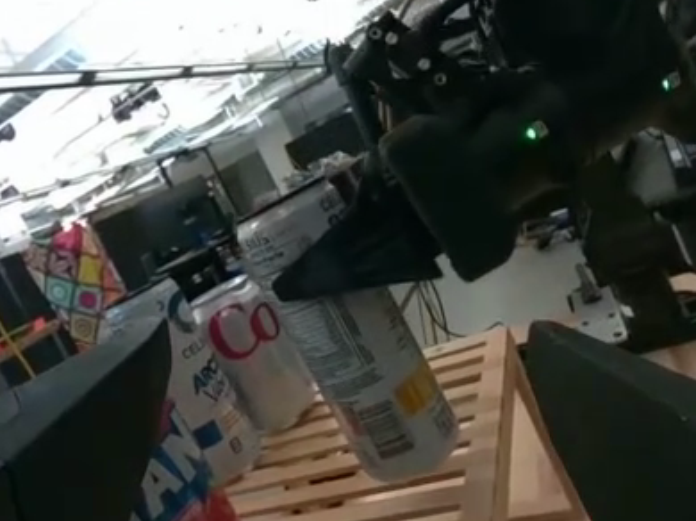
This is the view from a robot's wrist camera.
Operator: Fingertips to the tall white can located at (234, 314), what's the distance?
Robot: 350 millimeters
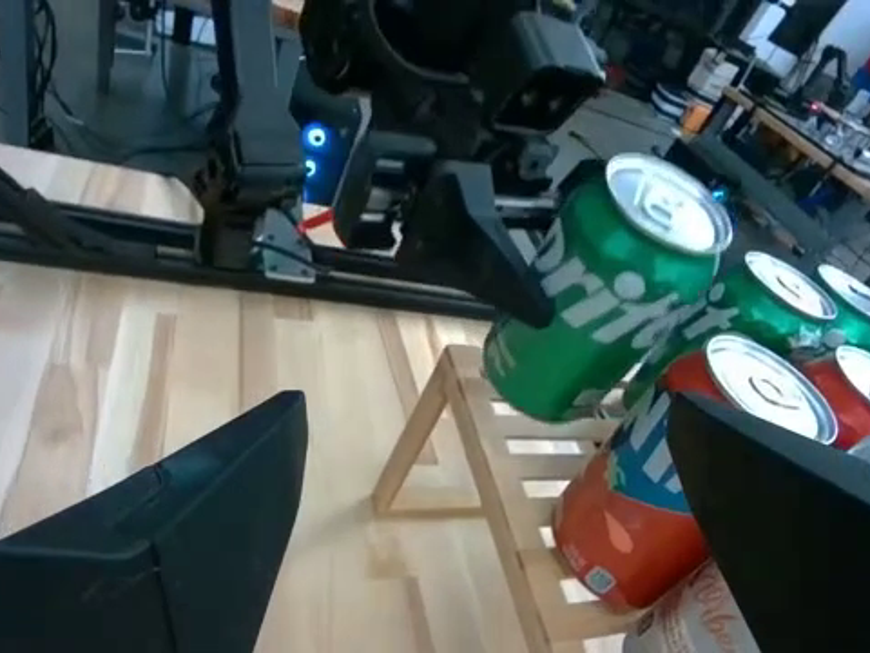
Operator: Fingertips to the green soda can located at (767, 305), what's the distance?
Robot: 243 millimeters
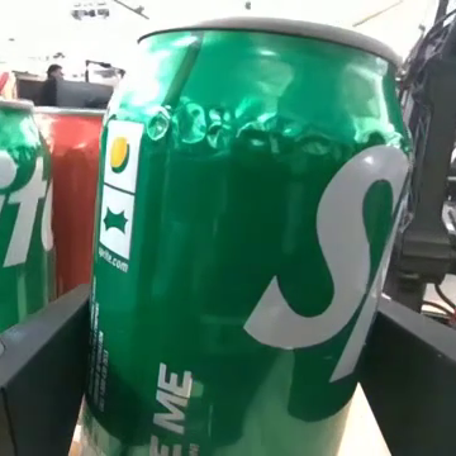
Operator: Fingertips to the green Sprite can located at (257, 146), what's the distance?
Robot: 57 millimeters
